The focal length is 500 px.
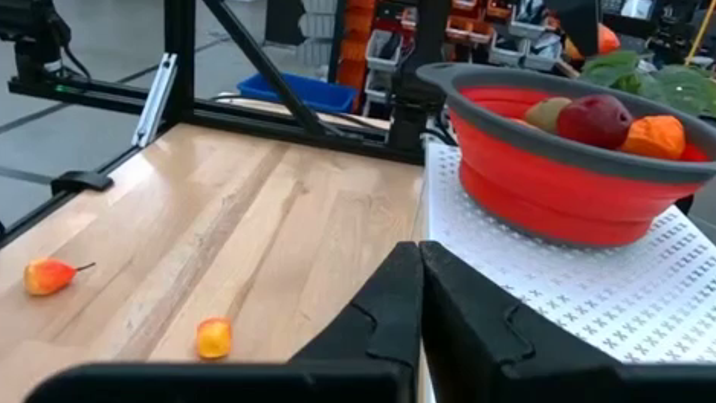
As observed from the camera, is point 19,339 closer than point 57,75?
Yes

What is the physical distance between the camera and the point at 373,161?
0.76 m

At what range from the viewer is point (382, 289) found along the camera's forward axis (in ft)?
0.26

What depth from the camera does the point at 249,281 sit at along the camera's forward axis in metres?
0.46

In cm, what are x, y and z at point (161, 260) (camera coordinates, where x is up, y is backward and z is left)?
(-5.5, -47.2, 18.6)

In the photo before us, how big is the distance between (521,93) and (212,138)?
49.1 centimetres

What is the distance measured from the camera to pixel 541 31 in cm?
222.6

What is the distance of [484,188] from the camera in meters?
0.33

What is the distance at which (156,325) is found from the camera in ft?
1.30

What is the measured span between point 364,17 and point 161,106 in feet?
7.61

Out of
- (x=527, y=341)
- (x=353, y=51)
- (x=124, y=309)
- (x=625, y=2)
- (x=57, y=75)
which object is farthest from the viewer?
(x=625, y=2)

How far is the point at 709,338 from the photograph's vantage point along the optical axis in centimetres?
25.7

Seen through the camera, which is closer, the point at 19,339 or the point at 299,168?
the point at 19,339

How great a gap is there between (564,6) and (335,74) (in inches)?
107.74

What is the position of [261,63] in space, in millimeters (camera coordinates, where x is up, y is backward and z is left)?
(207, -731, 143)

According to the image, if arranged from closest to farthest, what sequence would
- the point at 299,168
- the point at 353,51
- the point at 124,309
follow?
the point at 124,309 → the point at 299,168 → the point at 353,51

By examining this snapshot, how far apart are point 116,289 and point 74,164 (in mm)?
2327

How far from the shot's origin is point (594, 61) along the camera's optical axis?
66.4 cm

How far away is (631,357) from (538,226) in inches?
3.83

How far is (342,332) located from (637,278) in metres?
0.29

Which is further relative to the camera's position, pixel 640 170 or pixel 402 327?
pixel 640 170

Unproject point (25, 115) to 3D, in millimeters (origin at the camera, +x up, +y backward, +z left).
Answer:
(500, -2837, 1922)

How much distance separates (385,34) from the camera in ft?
8.75
